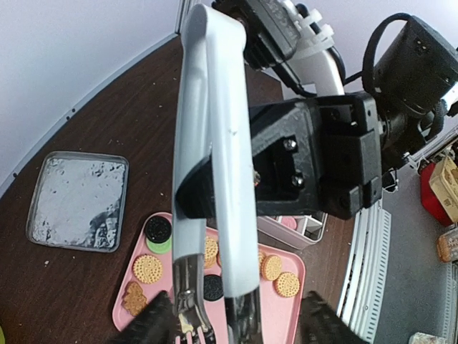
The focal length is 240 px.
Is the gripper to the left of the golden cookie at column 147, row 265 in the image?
nope

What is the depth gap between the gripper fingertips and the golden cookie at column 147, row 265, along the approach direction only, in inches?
7.9in more.

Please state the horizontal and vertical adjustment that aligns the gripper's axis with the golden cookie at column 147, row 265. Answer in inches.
It's 5.7in left and 7.3in down in the gripper's frame.

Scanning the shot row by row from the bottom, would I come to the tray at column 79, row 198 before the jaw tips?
Nope.

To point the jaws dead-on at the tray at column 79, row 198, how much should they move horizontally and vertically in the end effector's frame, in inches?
To line the gripper up with the tray at column 79, row 198 in its own frame, it should move 11.4in left and 4.0in down.

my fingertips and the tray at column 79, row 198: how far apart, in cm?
Looks like 40.6cm.

